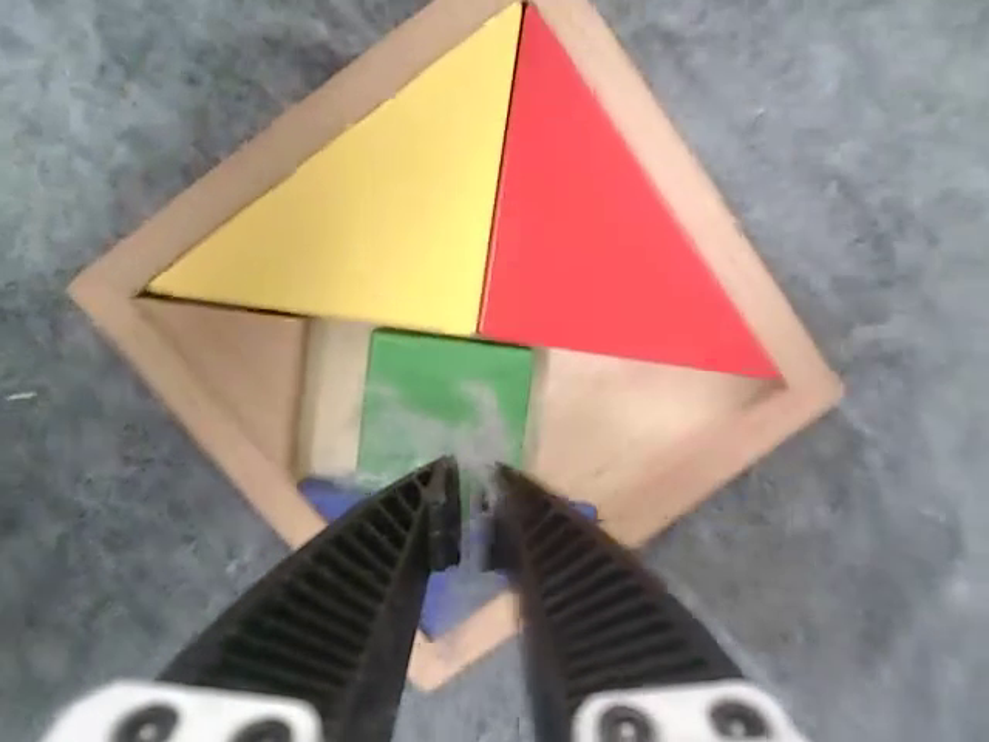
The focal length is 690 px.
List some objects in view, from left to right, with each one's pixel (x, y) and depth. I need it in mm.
1. yellow triangle block: [388, 223]; 147 mm
2. green square block: [427, 398]; 153 mm
3. wooden puzzle tray: [492, 190]; 148 mm
4. red triangle block: [586, 254]; 152 mm

